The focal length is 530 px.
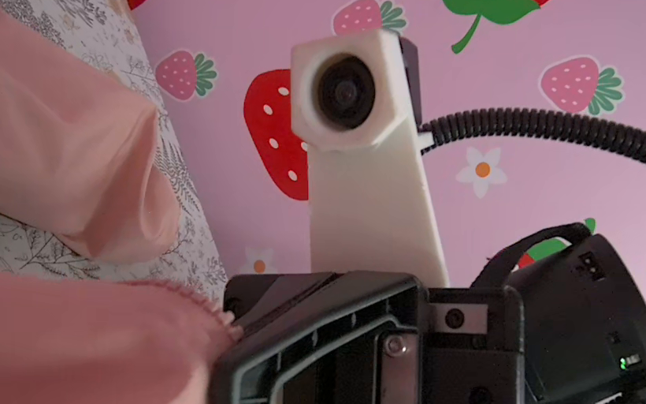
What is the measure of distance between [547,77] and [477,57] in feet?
0.297

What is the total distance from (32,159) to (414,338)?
0.283 metres

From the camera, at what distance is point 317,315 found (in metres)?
0.121

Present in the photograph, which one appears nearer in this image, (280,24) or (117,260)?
(117,260)

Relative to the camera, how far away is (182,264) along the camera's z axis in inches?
23.91

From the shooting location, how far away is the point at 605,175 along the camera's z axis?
2.265 feet

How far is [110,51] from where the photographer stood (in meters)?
0.637

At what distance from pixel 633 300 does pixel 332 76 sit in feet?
0.468

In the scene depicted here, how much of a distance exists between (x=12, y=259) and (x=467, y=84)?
570 mm

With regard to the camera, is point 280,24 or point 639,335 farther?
point 280,24

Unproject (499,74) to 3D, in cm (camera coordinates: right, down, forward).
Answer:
(22.8, -14.8, 71.5)

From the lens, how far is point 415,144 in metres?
0.170

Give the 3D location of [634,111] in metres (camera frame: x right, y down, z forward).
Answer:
(0.389, -0.100, 0.684)

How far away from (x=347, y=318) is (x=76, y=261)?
368 millimetres

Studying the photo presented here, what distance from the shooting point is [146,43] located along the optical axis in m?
0.810

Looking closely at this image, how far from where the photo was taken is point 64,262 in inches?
16.42

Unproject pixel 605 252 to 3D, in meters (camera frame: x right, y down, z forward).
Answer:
(0.118, 0.021, 0.221)

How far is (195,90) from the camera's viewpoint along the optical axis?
796 millimetres

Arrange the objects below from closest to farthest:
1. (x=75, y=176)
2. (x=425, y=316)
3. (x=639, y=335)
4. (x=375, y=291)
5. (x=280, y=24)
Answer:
(x=375, y=291) < (x=425, y=316) < (x=639, y=335) < (x=75, y=176) < (x=280, y=24)

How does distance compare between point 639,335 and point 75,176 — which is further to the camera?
point 75,176

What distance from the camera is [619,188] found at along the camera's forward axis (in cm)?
68.7

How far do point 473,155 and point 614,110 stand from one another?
0.579ft

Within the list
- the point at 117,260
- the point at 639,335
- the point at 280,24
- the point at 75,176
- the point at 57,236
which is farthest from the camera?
the point at 280,24
